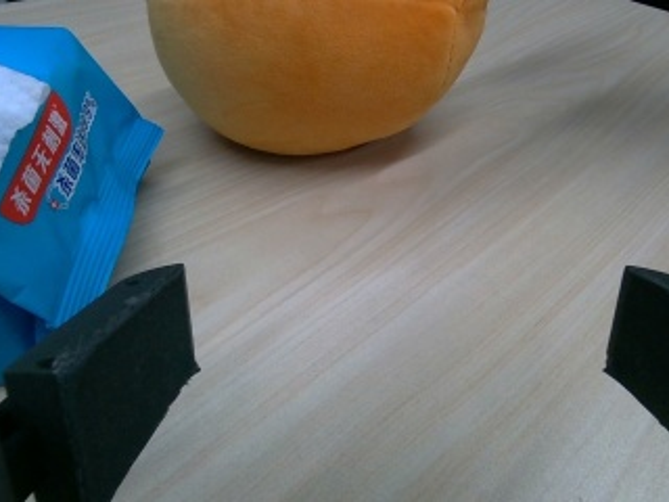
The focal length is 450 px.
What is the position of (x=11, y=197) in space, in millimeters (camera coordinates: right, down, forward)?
(-86, -14, 125)

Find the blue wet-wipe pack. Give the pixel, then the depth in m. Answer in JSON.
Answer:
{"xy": [32, 199], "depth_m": 0.131}

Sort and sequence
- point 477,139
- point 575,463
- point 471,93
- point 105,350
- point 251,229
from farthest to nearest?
point 471,93 > point 477,139 > point 251,229 > point 575,463 > point 105,350

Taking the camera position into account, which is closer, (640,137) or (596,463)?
(596,463)

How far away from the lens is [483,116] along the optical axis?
269 millimetres

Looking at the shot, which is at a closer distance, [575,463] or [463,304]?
[575,463]

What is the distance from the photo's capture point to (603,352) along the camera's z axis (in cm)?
15.3

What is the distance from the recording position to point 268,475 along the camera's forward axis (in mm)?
124

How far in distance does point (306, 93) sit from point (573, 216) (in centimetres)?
13.4

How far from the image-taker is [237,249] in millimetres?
184

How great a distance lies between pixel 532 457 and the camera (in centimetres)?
12.8

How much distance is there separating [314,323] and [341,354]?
0.62 inches

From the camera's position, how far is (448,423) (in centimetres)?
13.5

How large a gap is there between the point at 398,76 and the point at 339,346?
10.9 cm

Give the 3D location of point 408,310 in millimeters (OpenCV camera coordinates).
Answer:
(27, 22, 165)

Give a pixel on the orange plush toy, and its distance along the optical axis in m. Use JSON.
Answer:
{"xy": [314, 67], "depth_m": 0.171}

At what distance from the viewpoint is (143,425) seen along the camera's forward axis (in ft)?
0.240

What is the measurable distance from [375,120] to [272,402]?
12.3cm

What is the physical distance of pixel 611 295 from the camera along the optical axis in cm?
17.2
